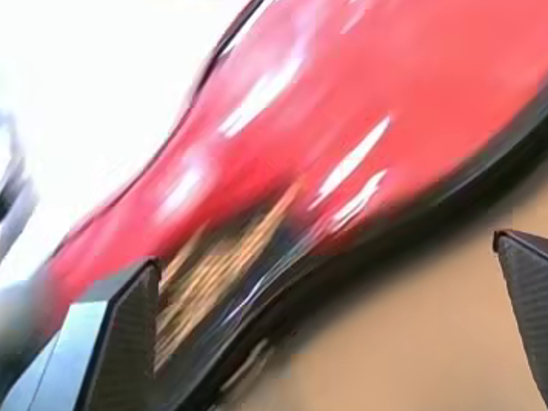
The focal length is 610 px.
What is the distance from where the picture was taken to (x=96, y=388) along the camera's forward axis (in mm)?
86

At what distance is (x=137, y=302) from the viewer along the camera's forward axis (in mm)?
113

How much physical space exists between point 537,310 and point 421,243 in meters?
0.122

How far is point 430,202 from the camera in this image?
0.719 feet

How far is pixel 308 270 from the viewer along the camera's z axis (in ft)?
0.765

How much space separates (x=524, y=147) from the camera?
0.214 metres

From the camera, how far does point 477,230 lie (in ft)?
0.715

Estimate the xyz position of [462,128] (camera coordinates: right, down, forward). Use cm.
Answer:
(7.1, -2.9, 22.6)

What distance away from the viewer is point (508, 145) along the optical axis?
0.213 metres

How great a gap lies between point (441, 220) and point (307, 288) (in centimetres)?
5.8

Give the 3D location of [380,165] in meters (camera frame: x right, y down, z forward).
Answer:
(0.042, -0.016, 0.236)

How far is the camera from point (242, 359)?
24.3cm

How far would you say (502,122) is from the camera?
0.717ft

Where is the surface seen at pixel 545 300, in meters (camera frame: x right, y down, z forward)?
(0.048, 0.017, 0.104)
